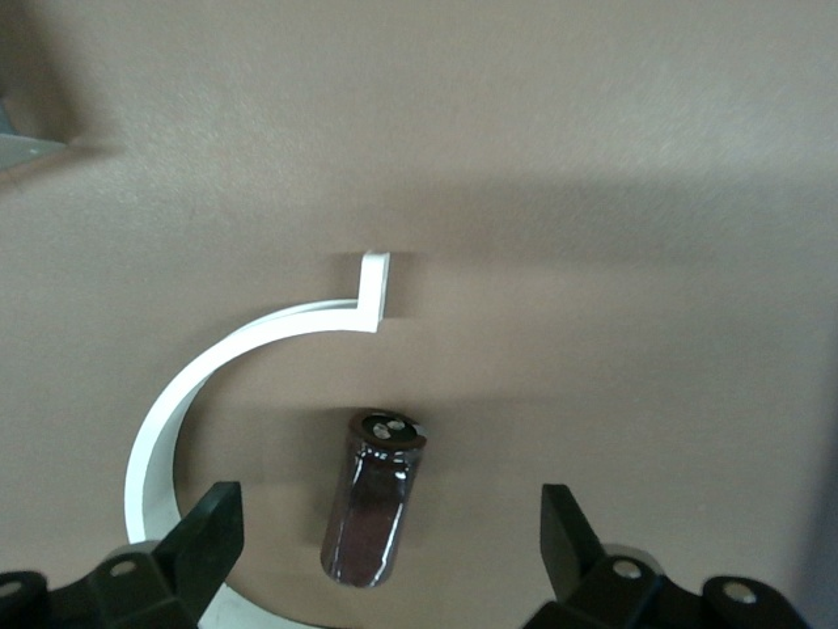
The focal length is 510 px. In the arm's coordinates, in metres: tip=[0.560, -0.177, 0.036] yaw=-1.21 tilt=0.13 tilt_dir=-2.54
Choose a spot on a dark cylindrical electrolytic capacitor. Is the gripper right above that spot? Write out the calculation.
Dark cylindrical electrolytic capacitor: at (385, 442)
Where the gripper would land: (392, 484)
Offset right in the picture ≈ -0.002 m
Offset up in the picture ≈ 0.015 m
Picture right, in the arm's axes = (cos(yaw), sin(yaw)) = (cos(-1.21), sin(-1.21)) = (0.353, -0.936)
Picture up, in the arm's axes = (-sin(yaw), cos(yaw)) = (0.936, 0.353)
Move = offset right * picture right + offset up * picture up = -0.002 * (0.353, -0.936) + 0.015 * (0.936, 0.353) = (0.013, 0.007) m
Target = tip + move = (0.560, -0.177) + (0.013, 0.007) = (0.573, -0.170) m
Length of the move = sqrt(0.013^2 + 0.007^2) = 0.015 m
Lined up (within 0.02 m)? 0.015 < 0.02, so yes
